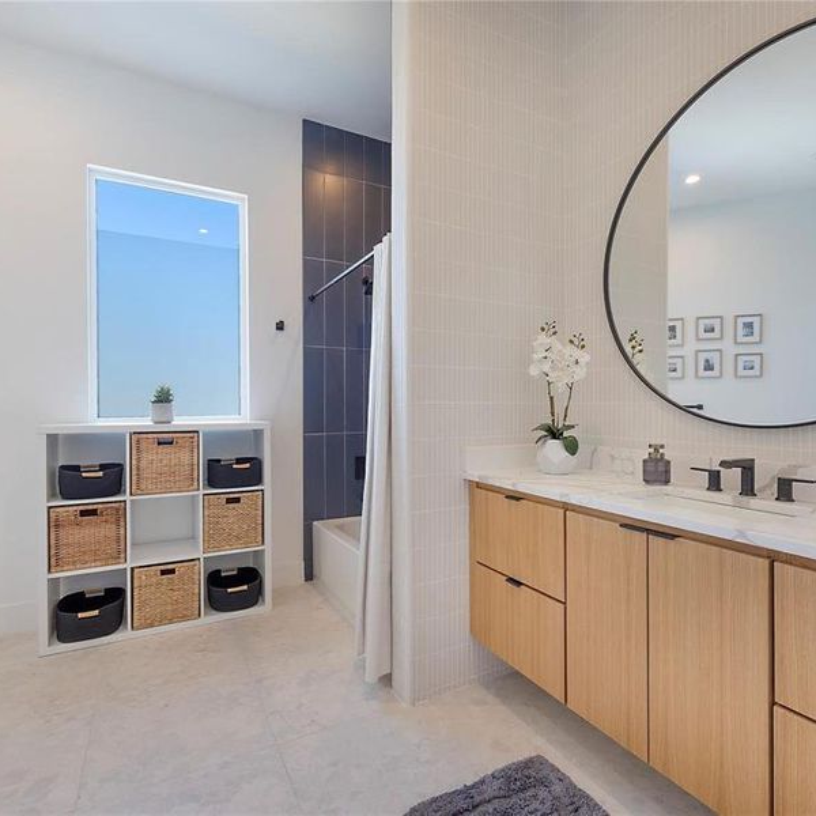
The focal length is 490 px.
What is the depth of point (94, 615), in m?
2.275
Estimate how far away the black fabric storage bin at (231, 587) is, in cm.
259.4
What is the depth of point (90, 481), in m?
2.318
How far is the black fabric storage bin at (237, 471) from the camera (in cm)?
260.0
